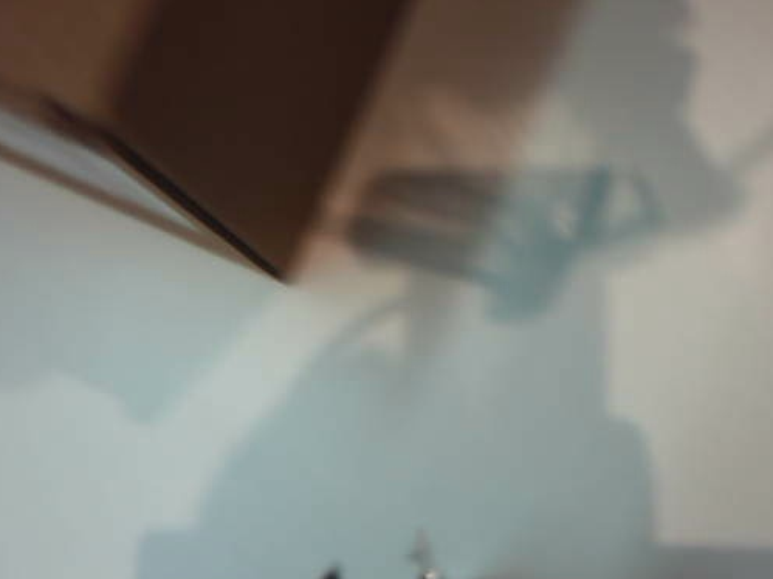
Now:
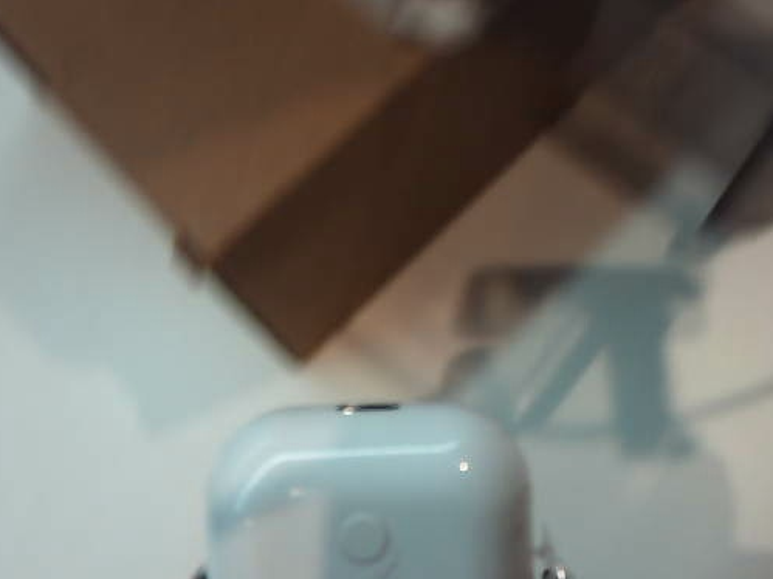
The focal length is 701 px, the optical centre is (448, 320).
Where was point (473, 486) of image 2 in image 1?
moved
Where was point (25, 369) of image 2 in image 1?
out of view
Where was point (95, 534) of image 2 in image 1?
[134, 532]
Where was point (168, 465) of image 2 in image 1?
[190, 423]
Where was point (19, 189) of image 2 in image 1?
out of view
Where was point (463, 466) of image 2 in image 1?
moved
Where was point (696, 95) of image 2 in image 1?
out of view
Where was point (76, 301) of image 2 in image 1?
[3, 274]
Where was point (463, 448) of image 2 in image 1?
moved
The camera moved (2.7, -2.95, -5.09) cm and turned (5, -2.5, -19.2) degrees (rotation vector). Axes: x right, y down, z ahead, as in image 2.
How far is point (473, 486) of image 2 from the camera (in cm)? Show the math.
Same point in image 1: it moved, so can't triangulate
Estimated depth ≈ 8.8 cm
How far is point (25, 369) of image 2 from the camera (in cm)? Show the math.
Same point in image 1: out of view, so can't triangulate
Estimated depth ≈ 26.6 cm
